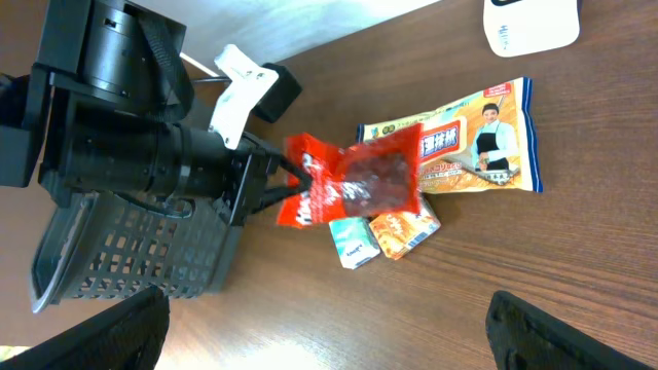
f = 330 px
Let me know the depth of point column 535, row 211. (Unit: cm)
33.7 cm

Let me know the depth of point column 155, row 79. (Unit: cm)
21.3 cm

Let me know the depth of the red packet near column 354, row 185. (Unit: cm)
32.1 cm

